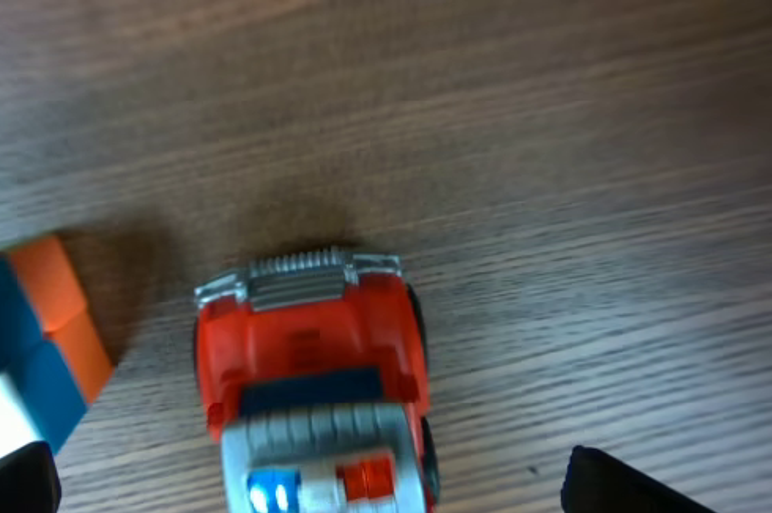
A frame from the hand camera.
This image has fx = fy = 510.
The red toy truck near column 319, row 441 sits 7 millimetres from the gripper's fingertips.
